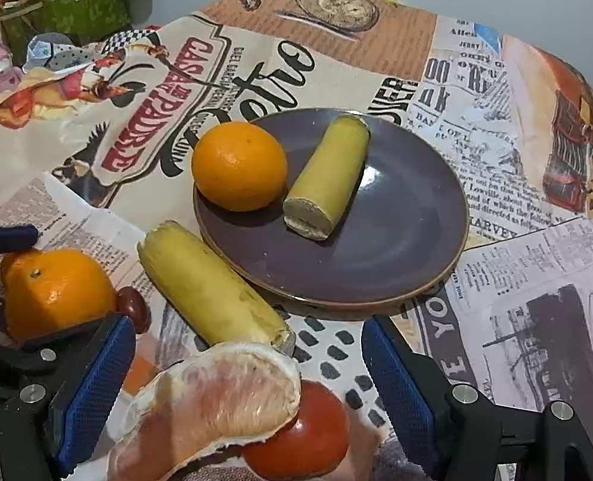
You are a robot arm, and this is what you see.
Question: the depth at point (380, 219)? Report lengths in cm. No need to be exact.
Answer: 25 cm

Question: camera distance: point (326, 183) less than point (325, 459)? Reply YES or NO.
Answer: NO

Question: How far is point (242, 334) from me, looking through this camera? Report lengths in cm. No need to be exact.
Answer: 17 cm

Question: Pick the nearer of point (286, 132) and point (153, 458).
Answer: Point (153, 458)

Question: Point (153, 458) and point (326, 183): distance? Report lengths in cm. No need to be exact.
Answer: 18 cm

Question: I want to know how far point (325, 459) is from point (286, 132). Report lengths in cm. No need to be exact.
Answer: 25 cm

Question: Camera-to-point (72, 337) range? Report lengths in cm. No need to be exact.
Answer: 14 cm

